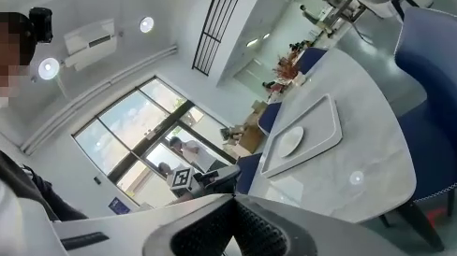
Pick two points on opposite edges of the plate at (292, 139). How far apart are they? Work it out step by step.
Real span ~ 15.4 cm
Edges: (279, 156), (300, 126)
Span in the image = sqrt((300 - 279)**2 + (156 - 126)**2) = 37 px
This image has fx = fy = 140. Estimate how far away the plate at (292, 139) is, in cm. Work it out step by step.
Depth = focal length * real span / span in the image = 140 * 15.4 / 37 = 58.3 cm
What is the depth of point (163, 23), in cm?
407.7
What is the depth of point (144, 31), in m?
3.461
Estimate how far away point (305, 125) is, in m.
0.544
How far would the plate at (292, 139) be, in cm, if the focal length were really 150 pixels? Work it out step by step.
Depth = focal length * real span / span in the image = 150 * 15.4 / 37 = 62.4 cm
